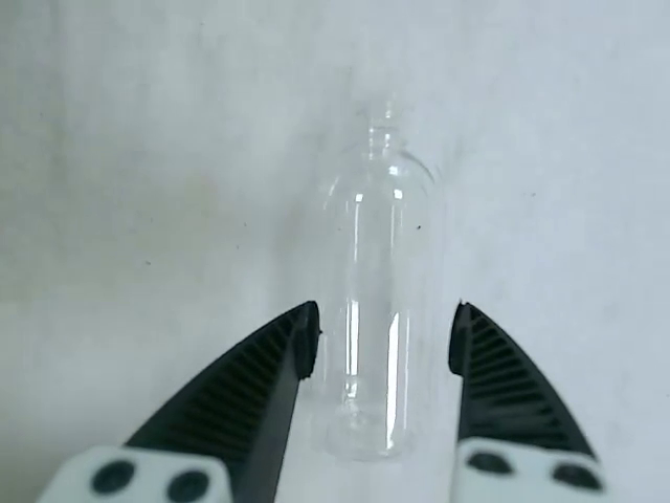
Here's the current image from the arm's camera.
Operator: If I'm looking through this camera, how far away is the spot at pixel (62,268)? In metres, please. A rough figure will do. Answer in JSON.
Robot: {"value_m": 0.17}
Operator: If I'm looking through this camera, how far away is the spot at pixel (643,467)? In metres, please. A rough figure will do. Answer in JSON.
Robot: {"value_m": 0.20}
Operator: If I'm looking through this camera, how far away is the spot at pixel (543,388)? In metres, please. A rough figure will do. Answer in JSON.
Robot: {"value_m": 0.09}
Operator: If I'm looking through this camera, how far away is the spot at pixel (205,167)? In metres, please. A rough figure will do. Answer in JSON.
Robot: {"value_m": 0.17}
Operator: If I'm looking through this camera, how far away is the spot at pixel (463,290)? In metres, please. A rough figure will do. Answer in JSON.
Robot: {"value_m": 0.19}
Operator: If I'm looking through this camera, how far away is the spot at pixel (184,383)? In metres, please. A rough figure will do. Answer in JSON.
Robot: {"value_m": 0.18}
